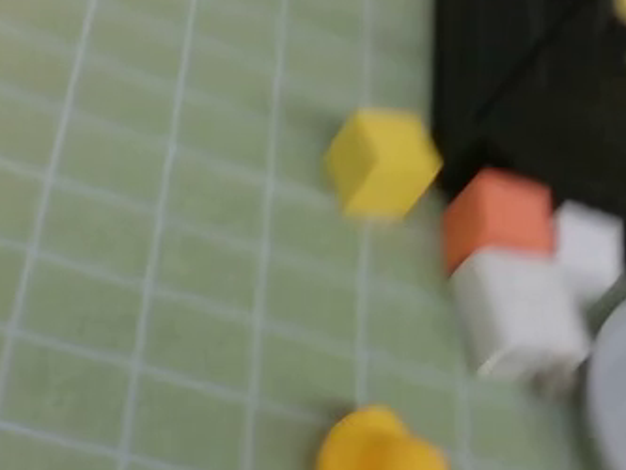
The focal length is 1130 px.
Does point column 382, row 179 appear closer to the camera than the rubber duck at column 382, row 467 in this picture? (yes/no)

no

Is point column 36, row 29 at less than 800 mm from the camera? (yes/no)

yes

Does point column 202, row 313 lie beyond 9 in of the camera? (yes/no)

yes

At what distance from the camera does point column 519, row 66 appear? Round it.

approx. 56 cm

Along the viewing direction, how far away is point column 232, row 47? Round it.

approx. 59 cm

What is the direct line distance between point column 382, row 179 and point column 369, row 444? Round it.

approx. 14 cm

